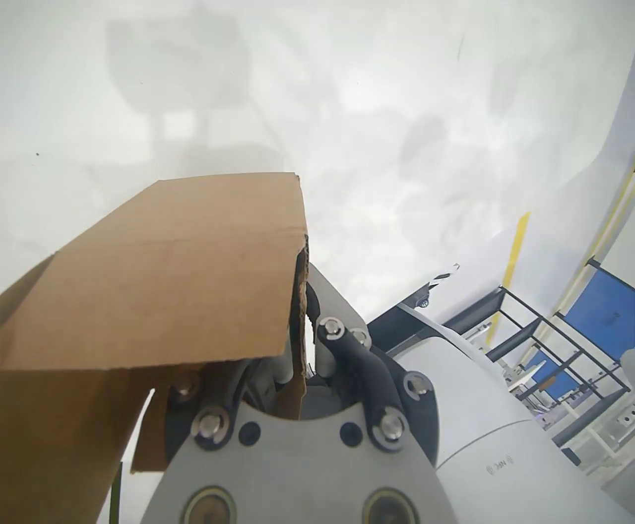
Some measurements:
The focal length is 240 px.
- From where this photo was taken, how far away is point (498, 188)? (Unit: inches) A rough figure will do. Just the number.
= 12
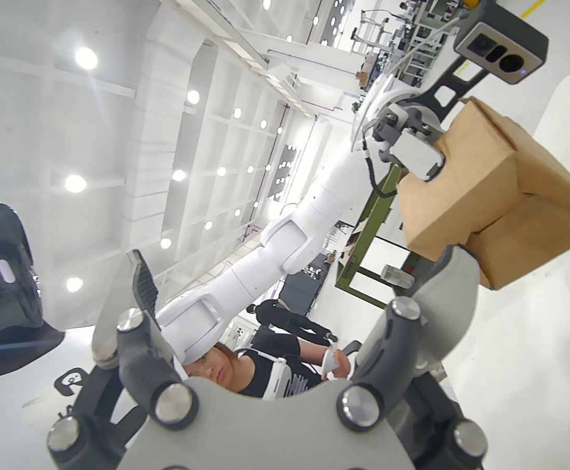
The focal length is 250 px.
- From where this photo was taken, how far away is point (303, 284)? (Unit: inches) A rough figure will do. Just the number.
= 172
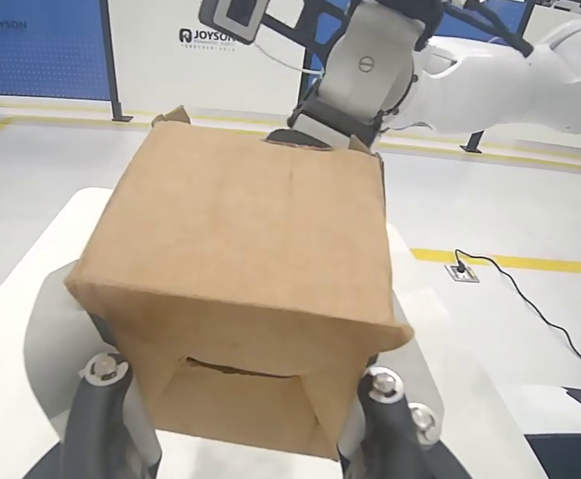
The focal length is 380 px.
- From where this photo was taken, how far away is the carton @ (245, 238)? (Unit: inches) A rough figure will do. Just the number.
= 4
